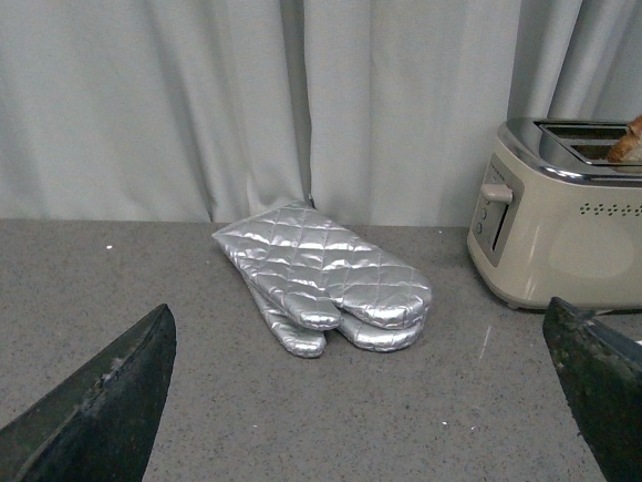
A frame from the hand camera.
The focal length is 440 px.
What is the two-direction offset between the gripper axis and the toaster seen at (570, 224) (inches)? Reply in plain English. The sideways and vertical offset from the gripper's axis to the toaster seen at (570, 224) is 9.9 in right and 5.8 in down.
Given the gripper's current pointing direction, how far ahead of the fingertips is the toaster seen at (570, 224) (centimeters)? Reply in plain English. The toaster seen at (570, 224) lies ahead of the gripper tips, along the gripper axis, by 31.2 cm.
